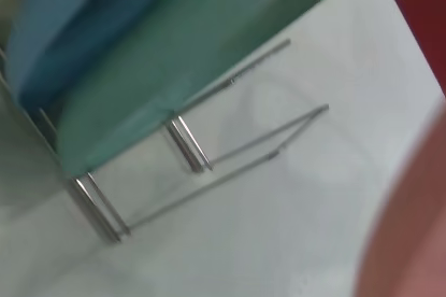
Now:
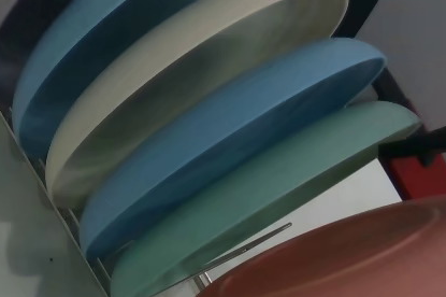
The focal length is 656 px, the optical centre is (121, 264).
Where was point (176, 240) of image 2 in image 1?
[134, 70]
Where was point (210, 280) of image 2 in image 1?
[187, 129]
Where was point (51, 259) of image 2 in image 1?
out of view
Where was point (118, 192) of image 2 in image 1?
[46, 2]
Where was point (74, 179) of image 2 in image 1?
out of view
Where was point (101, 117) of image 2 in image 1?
out of view
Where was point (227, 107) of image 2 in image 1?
out of view
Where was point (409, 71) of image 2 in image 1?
out of view
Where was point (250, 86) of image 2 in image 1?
out of view
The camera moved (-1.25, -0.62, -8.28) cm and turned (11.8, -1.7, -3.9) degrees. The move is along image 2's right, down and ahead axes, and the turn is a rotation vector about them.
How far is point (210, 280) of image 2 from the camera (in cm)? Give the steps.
Same point in image 1: (187, 129)
Lens distortion: small
Without the rotation = (187, 129) rotated by (-11.8, 1.7, 3.9) degrees = (210, 271)
Parallax in y = 271 − 280 = -9 px, too small to triangulate
Depth by eye ≈ 48.9 cm
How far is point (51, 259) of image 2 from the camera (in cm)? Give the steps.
Same point in image 1: out of view, so can't triangulate
Depth by eye ≈ 41.7 cm
